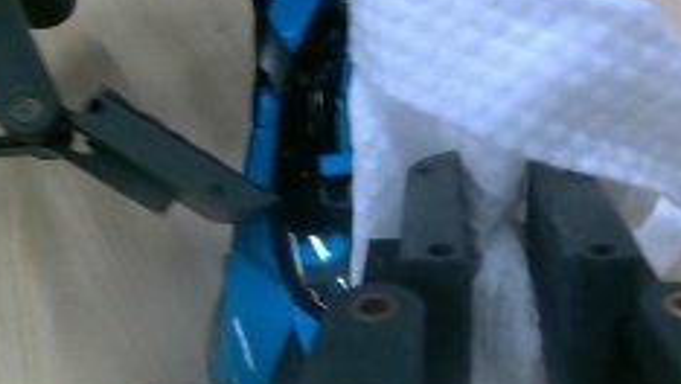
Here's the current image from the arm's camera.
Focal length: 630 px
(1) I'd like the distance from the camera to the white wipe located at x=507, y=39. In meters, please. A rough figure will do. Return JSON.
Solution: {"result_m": 0.08}
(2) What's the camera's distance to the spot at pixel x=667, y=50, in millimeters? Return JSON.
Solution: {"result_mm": 77}
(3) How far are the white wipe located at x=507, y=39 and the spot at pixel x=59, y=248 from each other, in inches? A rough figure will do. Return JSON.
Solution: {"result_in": 6}
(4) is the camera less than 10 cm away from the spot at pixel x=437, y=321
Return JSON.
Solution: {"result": true}
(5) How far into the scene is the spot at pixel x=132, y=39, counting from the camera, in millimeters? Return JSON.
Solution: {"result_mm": 239}
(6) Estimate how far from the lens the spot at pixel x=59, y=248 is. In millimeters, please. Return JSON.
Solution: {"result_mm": 200}
